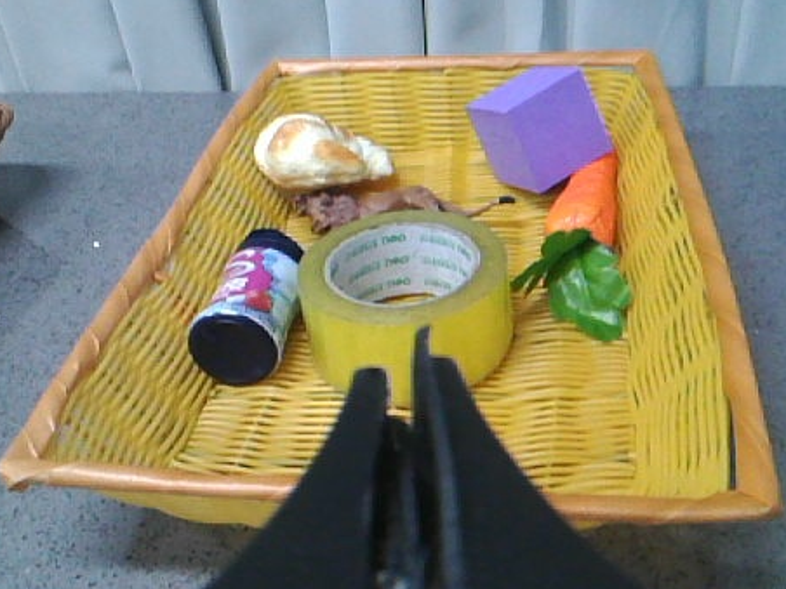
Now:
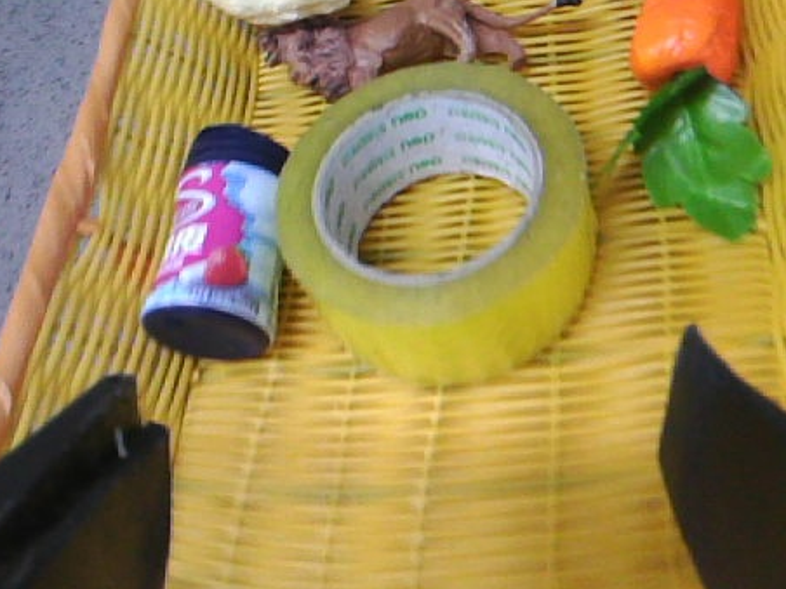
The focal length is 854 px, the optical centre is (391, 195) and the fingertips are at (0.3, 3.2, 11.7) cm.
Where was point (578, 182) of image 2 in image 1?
[502, 267]
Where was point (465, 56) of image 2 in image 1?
[435, 211]
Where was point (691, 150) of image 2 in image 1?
[581, 288]
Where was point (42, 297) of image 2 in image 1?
[128, 302]
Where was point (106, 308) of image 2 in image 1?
[163, 327]
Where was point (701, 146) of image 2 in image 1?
[587, 284]
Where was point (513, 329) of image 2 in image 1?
[451, 350]
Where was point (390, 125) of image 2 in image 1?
[380, 242]
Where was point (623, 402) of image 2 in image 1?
[524, 422]
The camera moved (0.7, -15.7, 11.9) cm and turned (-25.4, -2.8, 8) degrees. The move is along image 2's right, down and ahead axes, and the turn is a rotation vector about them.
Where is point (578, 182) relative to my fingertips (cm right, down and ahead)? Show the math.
Same point in image 1: (502, 267)
Lens distortion: small
Corrected for the turn = (502, 267) rotated by (25.4, 2.8, -8) degrees = (536, -147)
Shift in y = -147 − 182 = -329 px
Pixels from centre = -147 − 195 = -342 px
Depth = (focal length × move down − pixels from centre × move ahead) / shift = (854 × (-15.7) − (-342) × 11.9) / (-329) = (-13407.8 − (-4069.8)) / (-329) = -9338 / (-329) = 28.4 cm
Right of the camera = (x − centre x) × depth / focal length = (578 − 391) × 28.4 / 854 = 6.2 cm
Down from the camera = (y − centre y) × depth / focal length = (182 − 195) × 28.4 / 854 = -0.4 cm
Offset = (right, down, depth) − fingertips = (6.2, -0.4, 28.4) − (0.3, 3.2, 11.7) = (5.9, -3.6, 16.7) cm
Would closing now pinch that exact spot? no
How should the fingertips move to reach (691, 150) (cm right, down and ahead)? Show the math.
Same point in image 1: (581, 288)
Lens distortion: small
Corrected for the turn = (581, 288) rotated by (25.4, 2.8, -8) degrees = (623, -136)
Shift in y = -136 − 150 = -286 px
Pixels from centre = -136 − 195 = -331 px
Depth = (focal length × move down − pixels from centre × move ahead) / shift = (854 × (-15.7) − (-331) × 11.9) / (-286) = (-13407.8 − (-3938.9)) / (-286) = -9468.9 / (-286) = 33.1 cm
Right of the camera = (x − centre x) × depth / focal length = (691 − 391) × 33.1 / 854 = 11.6 cm
Down from the camera = (y − centre y) × depth / focal length = (150 − 195) × 33.1 / 854 = -1.7 cm
Offset = (right, down, depth) − fingertips = (11.6, -1.7, 33.1) − (0.3, 3.2, 11.7) = (11.3, -4.9, 21.4) cm
Would closing now pinch that exact spot? no
